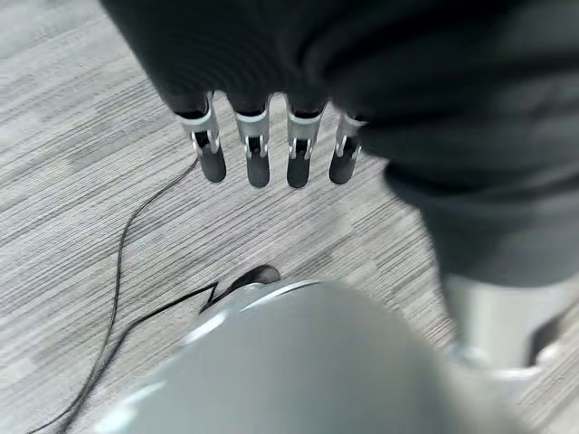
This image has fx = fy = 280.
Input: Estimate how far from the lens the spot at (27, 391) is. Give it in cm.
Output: The distance between the lens and the spot at (27, 391) is 52.4 cm.
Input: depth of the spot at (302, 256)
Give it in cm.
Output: The spot at (302, 256) is at a depth of 61.2 cm.
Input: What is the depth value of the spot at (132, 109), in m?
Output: In this image, the depth of the spot at (132, 109) is roughly 0.571 m.
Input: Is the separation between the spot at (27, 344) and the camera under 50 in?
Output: Yes
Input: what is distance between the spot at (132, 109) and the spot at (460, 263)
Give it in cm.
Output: As the crow flies, the spot at (132, 109) to the spot at (460, 263) is 65.6 cm.
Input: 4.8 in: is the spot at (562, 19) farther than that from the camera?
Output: No
